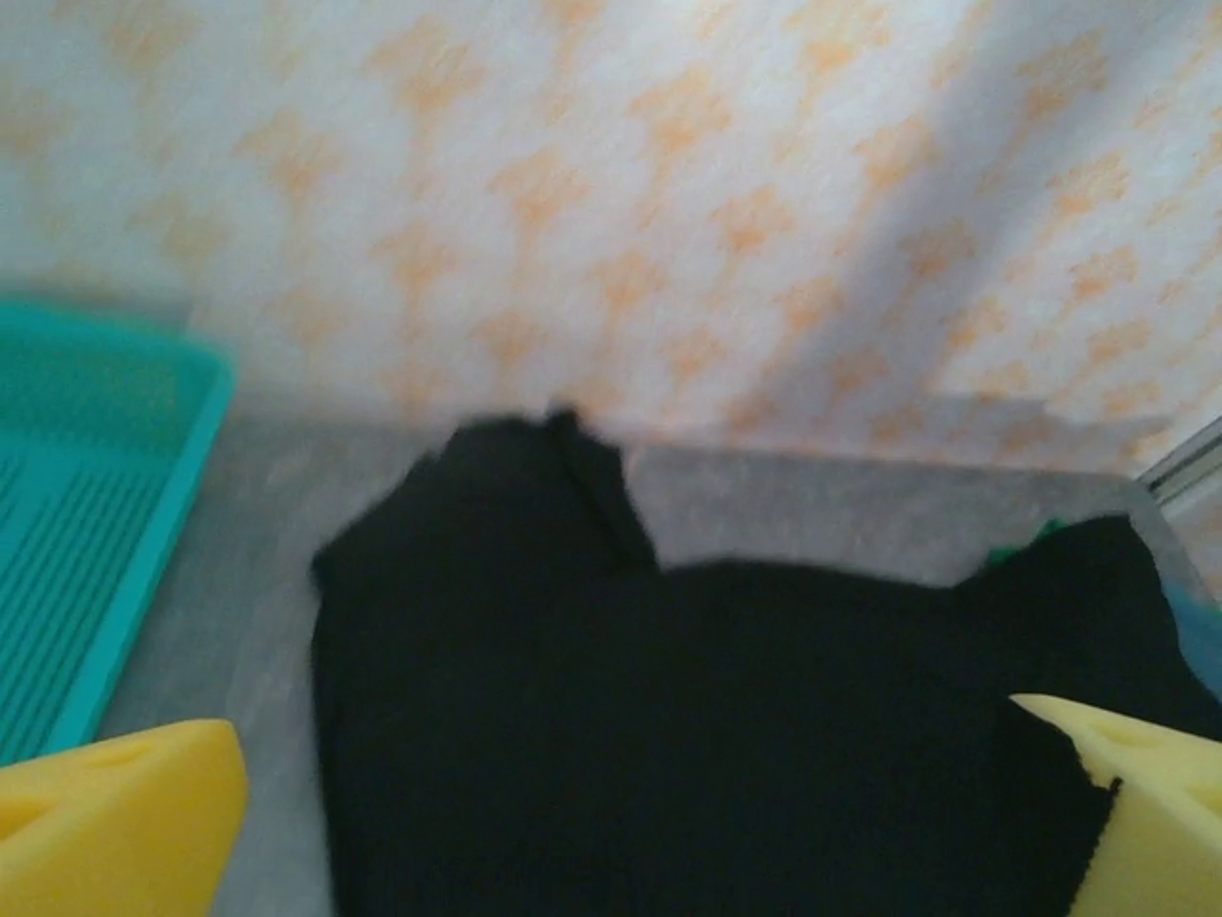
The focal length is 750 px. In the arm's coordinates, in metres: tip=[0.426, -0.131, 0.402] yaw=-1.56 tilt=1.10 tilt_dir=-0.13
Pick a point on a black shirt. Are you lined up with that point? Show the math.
Black shirt: pixel (726, 726)
Spot straight below the gripper: below the image
Error right in the image ~ 0.176 m
Error up in the image ~ 0.122 m
Image right, in the arm's axes = (cos(yaw), sin(yaw)) = (cos(-1.56), sin(-1.56)) = (0.011, -1.000)
Image up, in the arm's axes = (-sin(yaw), cos(yaw)) = (1.000, 0.011)
Move = error right * image right + error up * image up = 0.176 * (0.011, -1.000) + 0.122 * (1.000, 0.011) = (0.124, -0.175) m
Target = tip + move = (0.426, -0.131) + (0.124, -0.175) = (0.550, -0.306) m
Distance to move = sqrt(0.124**2 + (-0.175)**2) = 0.214 m
Lined up (within 0.02 m)? 0.214 >= 0.02, so no
